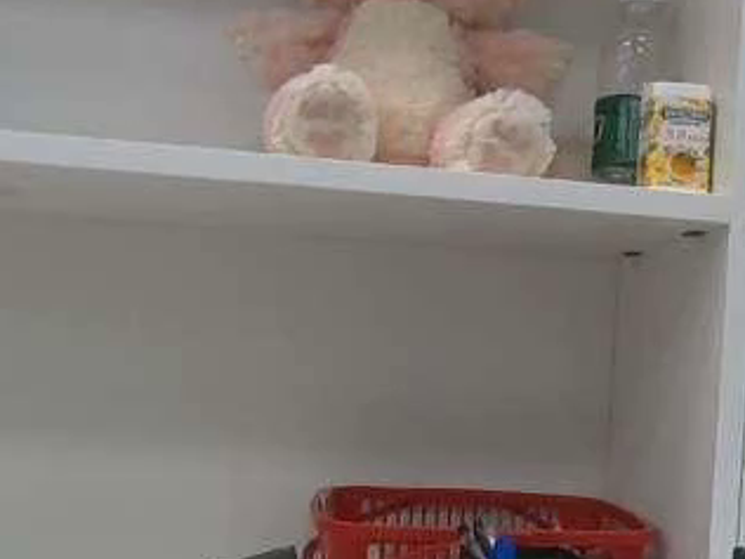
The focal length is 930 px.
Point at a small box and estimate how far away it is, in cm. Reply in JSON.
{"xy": [675, 109], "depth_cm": 62.0}
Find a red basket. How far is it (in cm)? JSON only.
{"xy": [385, 548], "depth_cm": 62.9}
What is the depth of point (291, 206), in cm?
63.4
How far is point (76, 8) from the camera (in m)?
0.760
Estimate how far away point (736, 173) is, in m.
0.596
